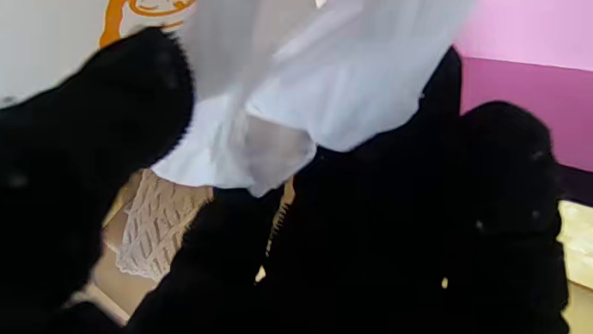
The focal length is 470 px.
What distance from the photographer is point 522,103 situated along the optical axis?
9.51 inches

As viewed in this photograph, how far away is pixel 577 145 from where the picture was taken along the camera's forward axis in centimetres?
21.7

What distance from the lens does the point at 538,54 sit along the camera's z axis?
0.810 feet

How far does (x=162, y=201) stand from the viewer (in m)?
0.597

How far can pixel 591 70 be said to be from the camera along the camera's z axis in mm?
238

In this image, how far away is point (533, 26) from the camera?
0.774 feet
